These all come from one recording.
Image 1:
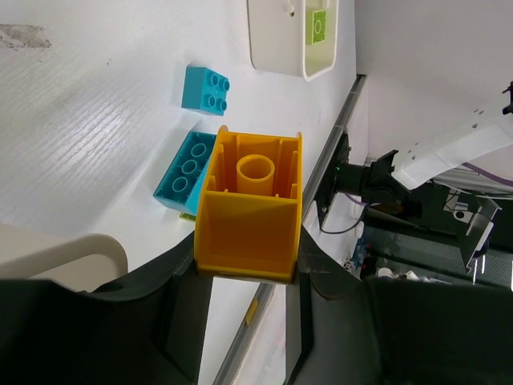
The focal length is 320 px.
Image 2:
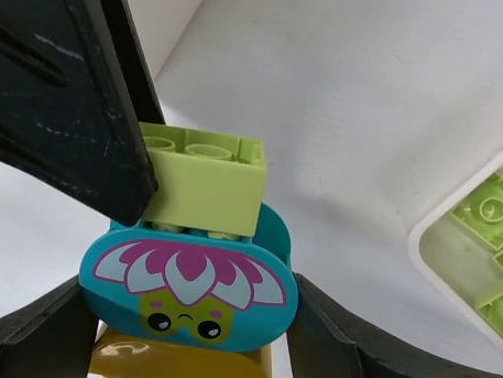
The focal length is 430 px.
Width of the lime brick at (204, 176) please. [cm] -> 2.7 cm
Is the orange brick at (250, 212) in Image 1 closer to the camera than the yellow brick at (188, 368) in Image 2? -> yes
